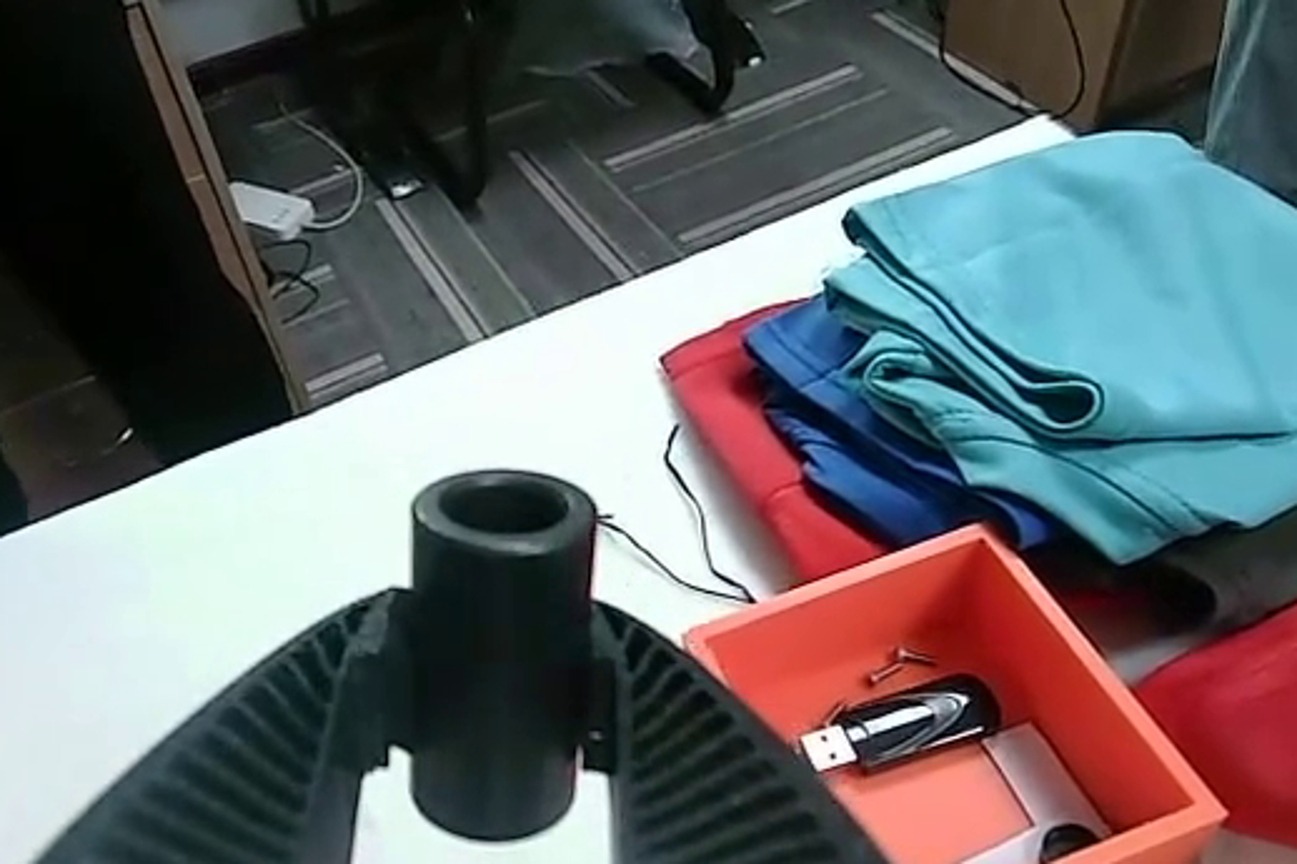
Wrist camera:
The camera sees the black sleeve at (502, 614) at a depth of 12 cm.
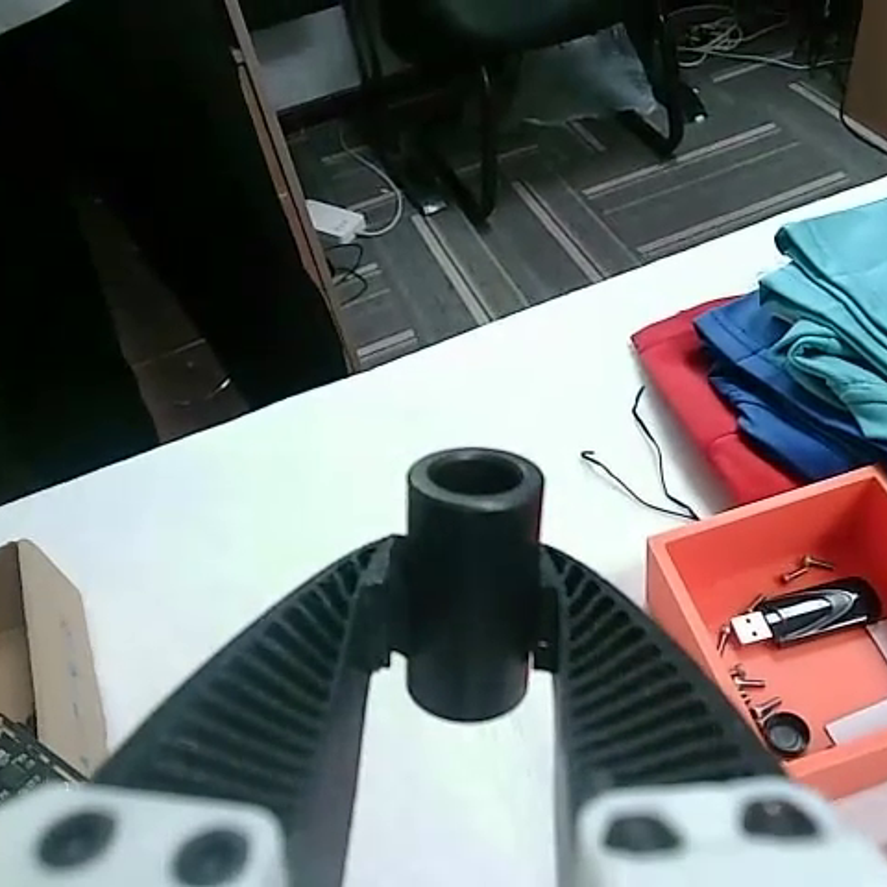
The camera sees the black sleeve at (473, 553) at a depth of 12 cm.
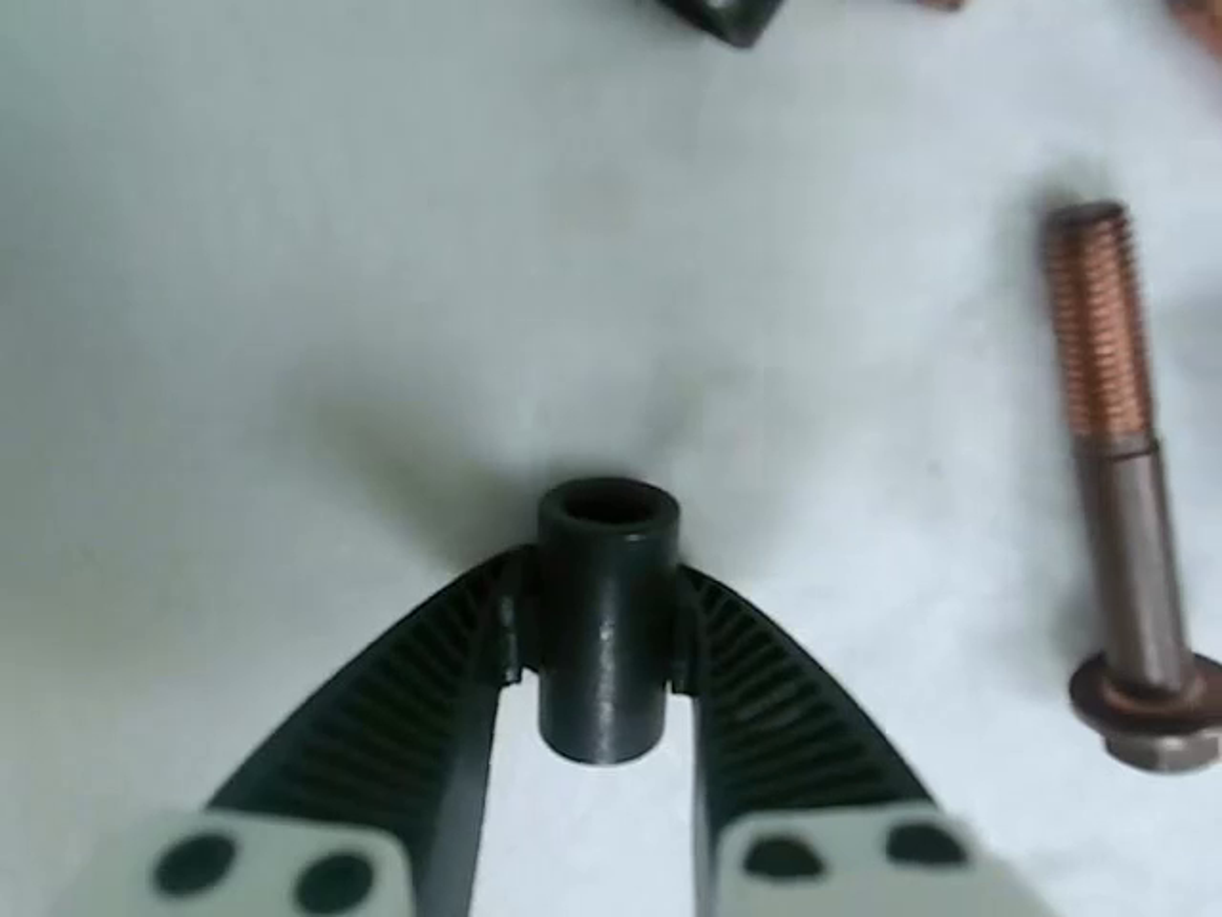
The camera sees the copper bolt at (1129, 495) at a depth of 11 cm.
